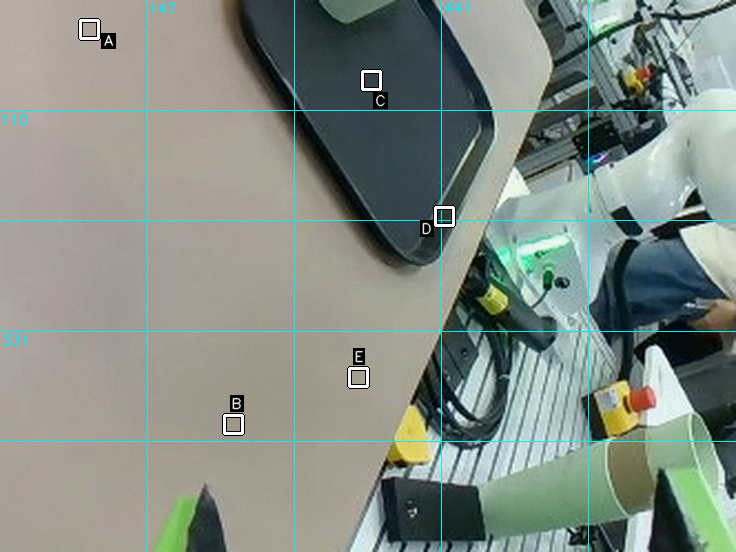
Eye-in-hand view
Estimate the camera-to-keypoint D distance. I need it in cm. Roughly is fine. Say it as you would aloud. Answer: sixty-seven centimetres
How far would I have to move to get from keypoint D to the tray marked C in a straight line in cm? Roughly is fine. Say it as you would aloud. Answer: thirteen centimetres
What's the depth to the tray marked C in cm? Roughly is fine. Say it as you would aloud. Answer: sixty-five centimetres
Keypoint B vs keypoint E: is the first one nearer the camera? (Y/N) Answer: Y
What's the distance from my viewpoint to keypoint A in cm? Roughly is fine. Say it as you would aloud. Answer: forty-one centimetres
